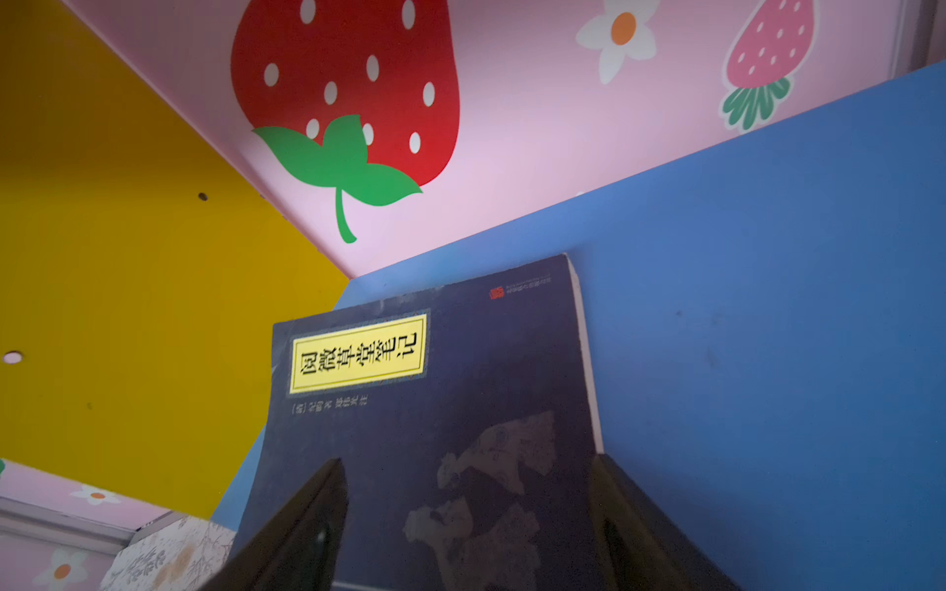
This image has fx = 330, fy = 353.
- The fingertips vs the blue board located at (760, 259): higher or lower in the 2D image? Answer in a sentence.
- In the 2D image, the fingertips appear lower than the blue board located at (760, 259).
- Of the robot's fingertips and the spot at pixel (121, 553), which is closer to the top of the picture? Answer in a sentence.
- The robot's fingertips are closer to the top edge than the spot at pixel (121, 553).
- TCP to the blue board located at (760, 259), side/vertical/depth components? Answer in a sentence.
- The gripper-frame move from the fingertips to the blue board located at (760, 259) is 11.9 cm to the right, 3.7 cm up and 6.1 cm forward.
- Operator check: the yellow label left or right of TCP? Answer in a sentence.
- To bring the tool in line with the yellow label, nudge it left.
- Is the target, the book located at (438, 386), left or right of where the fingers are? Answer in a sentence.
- To center on the book, the arm must translate left.
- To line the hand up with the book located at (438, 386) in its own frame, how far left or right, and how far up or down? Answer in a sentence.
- The alignment correction needed for the book located at (438, 386) in the gripper's frame is 1.2 cm to the left and 2.3 cm down.
